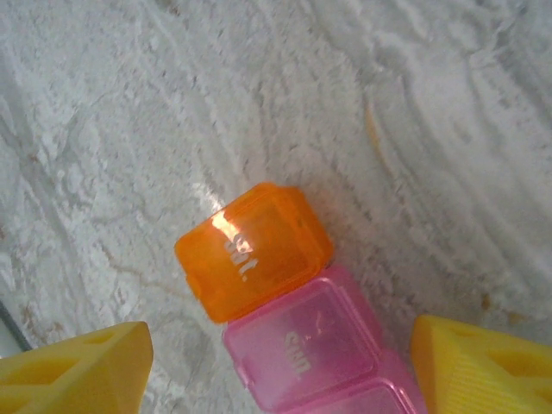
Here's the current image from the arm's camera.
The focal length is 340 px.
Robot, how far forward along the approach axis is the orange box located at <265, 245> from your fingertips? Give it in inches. 0.3 in
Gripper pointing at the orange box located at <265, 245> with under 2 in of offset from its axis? Yes
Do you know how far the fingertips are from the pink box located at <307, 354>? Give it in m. 0.009 m
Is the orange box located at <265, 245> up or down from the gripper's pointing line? Up
